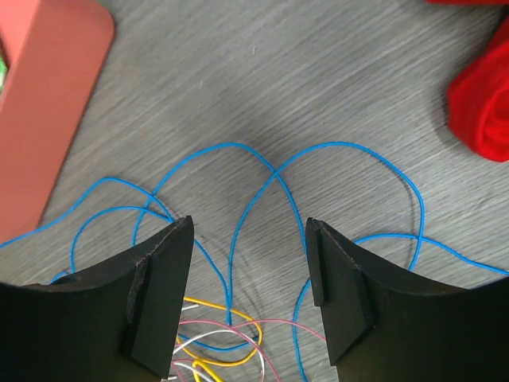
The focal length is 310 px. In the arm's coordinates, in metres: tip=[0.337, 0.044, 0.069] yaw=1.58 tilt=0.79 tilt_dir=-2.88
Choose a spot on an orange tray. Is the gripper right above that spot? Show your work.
Orange tray: at (56, 40)
Going straight down, the gripper lands at: (271, 209)
Gap right in the image ≈ -0.109 m
Gap up in the image ≈ 0.095 m
Image right, in the arm's axes = (cos(yaw), sin(yaw)) = (cos(1.58), sin(1.58)) = (-0.009, 1.000)
Image up, in the arm's axes = (-sin(yaw), cos(yaw)) = (-1.000, -0.009)
Move = gap right * image right + gap up * image up = -0.109 * (-0.009, 1.000) + 0.095 * (-1.000, -0.009) = (-0.094, -0.110) m
Target = tip + move = (0.337, 0.044) + (-0.094, -0.110) = (0.243, -0.066) m
Distance to move = sqrt((-0.094)^2 + (-0.110)^2) = 0.145 m
Lined up (within 0.02 m)? 0.145 >= 0.02, so no
